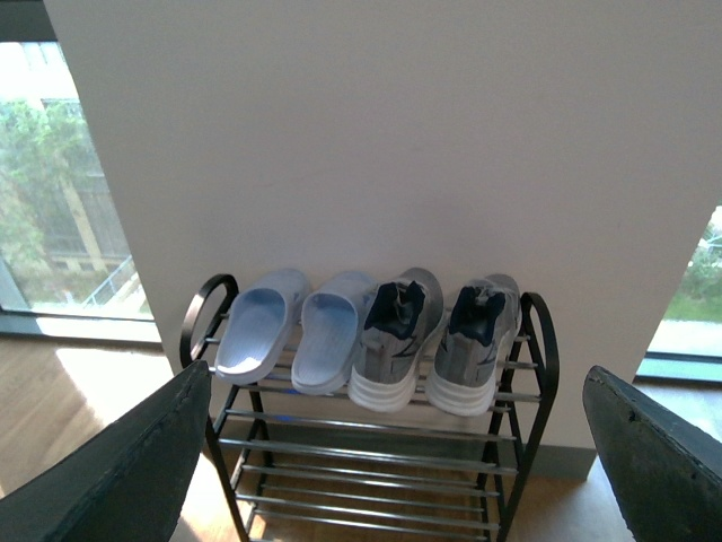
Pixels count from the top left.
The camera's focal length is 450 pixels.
If the gripper were to line up with the sneaker at pixel (485, 322), would it shift left or right? -> The sneaker at pixel (485, 322)? right.
Along the approach direction, how far must the gripper still advance to reach the sneaker at pixel (485, 322)? -> The sneaker at pixel (485, 322) is 31.6 centimetres ahead.
